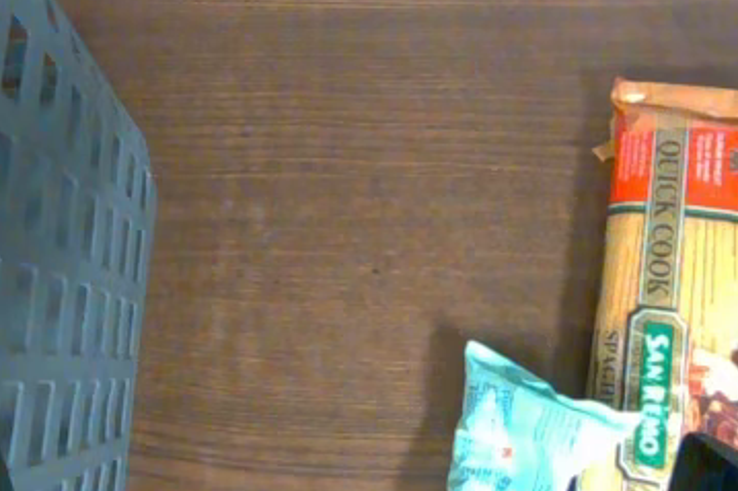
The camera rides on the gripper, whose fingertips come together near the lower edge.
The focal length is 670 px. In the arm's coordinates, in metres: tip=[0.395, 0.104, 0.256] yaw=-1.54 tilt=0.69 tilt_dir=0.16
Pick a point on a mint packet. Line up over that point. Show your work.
Mint packet: at (533, 436)
Where the gripper would land: (395, 419)
Error right in the image ~ 0.065 m
Error up in the image ~ -0.006 m
Image right, in the arm's axes = (cos(yaw), sin(yaw)) = (cos(-1.54), sin(-1.54)) = (0.031, -1.000)
Image up, in the arm's axes = (-sin(yaw), cos(yaw)) = (1.000, 0.031)
Move = error right * image right + error up * image up = 0.065 * (0.031, -1.000) + (-0.006) * (1.000, 0.031) = (-0.004, -0.065) m
Goal = tip + move = (0.395, 0.104) + (-0.004, -0.065) = (0.391, 0.039) m
Length of the move = sqrt((-0.004)**2 + (-0.065)**2) = 0.065 m
Lined up to begin with (within 0.02 m)? 0.065 >= 0.02, so no
